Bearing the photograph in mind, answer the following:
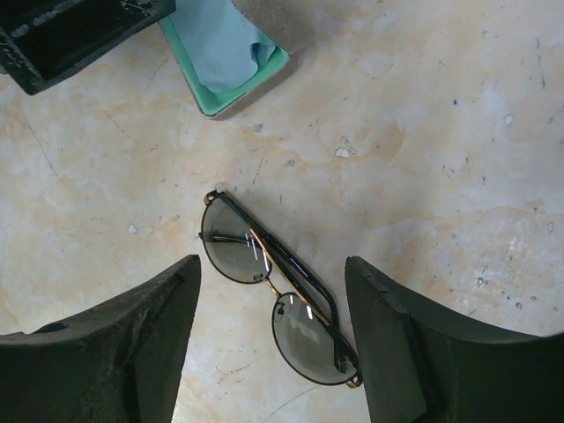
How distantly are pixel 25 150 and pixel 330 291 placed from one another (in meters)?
0.292

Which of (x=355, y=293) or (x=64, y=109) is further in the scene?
(x=64, y=109)

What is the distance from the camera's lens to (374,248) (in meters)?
0.199

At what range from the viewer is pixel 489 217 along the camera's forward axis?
17.6cm

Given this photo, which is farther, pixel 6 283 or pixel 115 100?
pixel 6 283

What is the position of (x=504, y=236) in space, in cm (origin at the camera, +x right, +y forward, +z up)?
(11.4, 17.5, -1.1)

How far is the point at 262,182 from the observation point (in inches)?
8.72

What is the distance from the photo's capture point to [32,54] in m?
0.151

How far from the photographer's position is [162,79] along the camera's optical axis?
24.2cm

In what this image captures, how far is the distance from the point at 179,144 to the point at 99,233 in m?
0.107

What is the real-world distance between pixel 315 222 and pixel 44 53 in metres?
0.160

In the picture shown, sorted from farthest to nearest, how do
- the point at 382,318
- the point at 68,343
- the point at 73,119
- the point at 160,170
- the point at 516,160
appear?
1. the point at 73,119
2. the point at 160,170
3. the point at 516,160
4. the point at 382,318
5. the point at 68,343

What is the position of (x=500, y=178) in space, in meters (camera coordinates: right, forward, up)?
(0.110, 0.173, 0.018)

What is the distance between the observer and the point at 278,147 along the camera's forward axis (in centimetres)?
21.5

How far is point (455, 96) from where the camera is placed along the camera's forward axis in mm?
177

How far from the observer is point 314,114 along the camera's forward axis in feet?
0.673

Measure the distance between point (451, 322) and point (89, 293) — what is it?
29.6 centimetres
